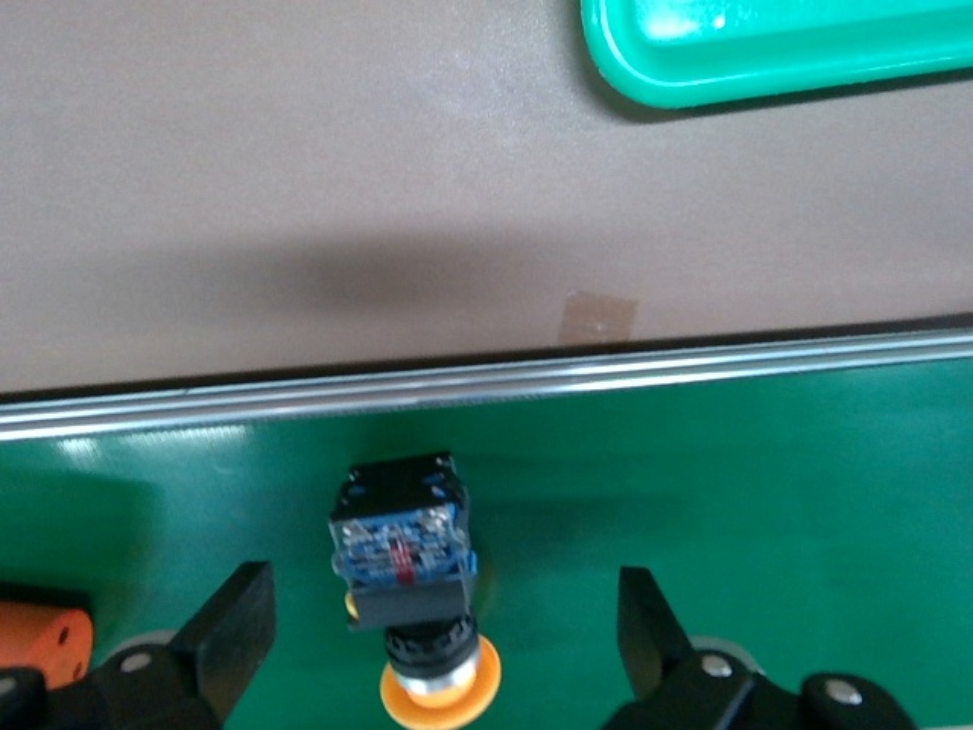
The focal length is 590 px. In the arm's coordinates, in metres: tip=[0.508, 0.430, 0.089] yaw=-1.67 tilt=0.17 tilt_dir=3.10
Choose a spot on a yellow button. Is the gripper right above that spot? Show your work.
Yellow button: at (406, 584)
Spot straight below the gripper: (454, 529)
Offset right in the picture ≈ -0.016 m
Offset up in the picture ≈ -0.020 m
Picture right, in the arm's axes = (cos(yaw), sin(yaw)) = (cos(-1.67), sin(-1.67)) = (-0.099, -0.995)
Picture up, in the arm's axes = (-sin(yaw), cos(yaw)) = (0.995, -0.099)
Move = offset right · picture right + offset up · picture up = -0.016 · (-0.099, -0.995) + (-0.020) · (0.995, -0.099) = (-0.018, 0.018) m
New position = tip + move = (0.508, 0.430) + (-0.018, 0.018) = (0.490, 0.448) m
Distance to move = √((-0.018)² + 0.018²) = 0.025 m
Lined up (within 0.02 m)? 0.025 ≥ 0.02, so no
